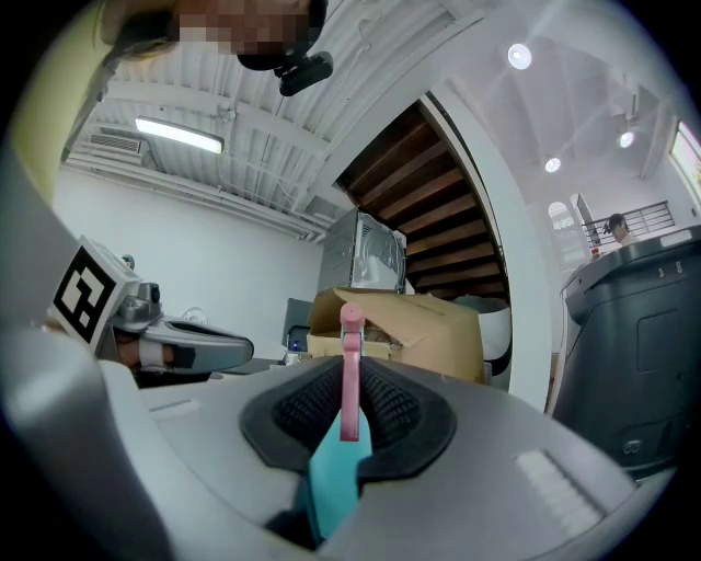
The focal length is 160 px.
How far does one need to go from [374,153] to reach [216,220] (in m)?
2.46

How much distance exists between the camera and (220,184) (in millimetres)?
2022

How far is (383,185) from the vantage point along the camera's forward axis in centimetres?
165.2

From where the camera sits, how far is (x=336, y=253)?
4.104 ft

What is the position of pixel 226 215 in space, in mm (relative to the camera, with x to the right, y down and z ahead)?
(-2020, -996, 2185)

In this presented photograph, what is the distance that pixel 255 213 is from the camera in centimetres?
215.9

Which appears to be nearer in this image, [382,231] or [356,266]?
[356,266]

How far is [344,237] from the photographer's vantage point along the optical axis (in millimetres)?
1210

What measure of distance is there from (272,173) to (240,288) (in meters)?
1.65

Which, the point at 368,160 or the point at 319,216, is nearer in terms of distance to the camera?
the point at 368,160

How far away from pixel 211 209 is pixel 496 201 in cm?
325.9

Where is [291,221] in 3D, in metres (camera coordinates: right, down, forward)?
(-0.925, -0.850, 2.378)

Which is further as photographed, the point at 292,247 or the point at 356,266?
the point at 292,247

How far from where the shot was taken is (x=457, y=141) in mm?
1179

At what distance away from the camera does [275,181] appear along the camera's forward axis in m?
2.04

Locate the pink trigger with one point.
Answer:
[351,374]

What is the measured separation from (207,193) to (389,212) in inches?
97.97

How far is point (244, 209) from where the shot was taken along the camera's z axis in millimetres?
2081
